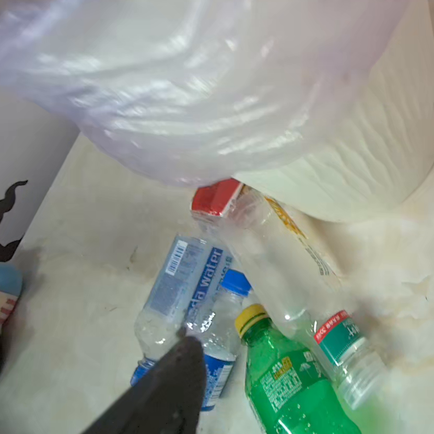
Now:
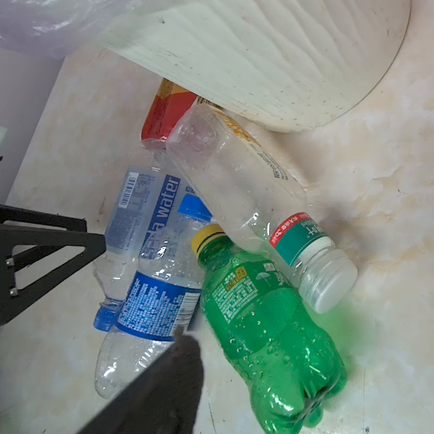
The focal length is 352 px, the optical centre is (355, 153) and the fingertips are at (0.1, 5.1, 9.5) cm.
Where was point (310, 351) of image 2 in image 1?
out of view
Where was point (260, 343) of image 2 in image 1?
out of view
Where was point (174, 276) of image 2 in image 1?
[215, 349]
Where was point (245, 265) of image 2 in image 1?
[290, 355]
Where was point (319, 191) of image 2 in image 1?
[352, 284]
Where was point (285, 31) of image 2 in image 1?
[356, 172]
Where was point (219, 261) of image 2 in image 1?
[259, 342]
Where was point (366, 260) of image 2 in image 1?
[393, 359]
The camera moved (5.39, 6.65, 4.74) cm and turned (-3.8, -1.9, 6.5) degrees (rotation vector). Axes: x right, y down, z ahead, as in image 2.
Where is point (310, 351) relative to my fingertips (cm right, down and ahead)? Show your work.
In image 1: out of view, so can't triangulate
Depth ≈ 23.2 cm
Right of the camera ≈ -3.0 cm
Down from the camera ≈ 12.2 cm
Offset = (right, down, depth) − fingertips = (-3.0, 12.2, 23.2) − (0.1, 5.1, 9.5) = (-3.1, 7.1, 13.7) cm
Between the fingers? no
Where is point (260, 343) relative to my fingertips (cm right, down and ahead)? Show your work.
In image 1: out of view, so can't triangulate
Depth ≈ 23.2 cm
Right of the camera ≈ -6.3 cm
Down from the camera ≈ 11.7 cm
Offset = (right, down, depth) − fingertips = (-6.3, 11.7, 23.2) − (0.1, 5.1, 9.5) = (-6.4, 6.6, 13.7) cm
Between the fingers? no
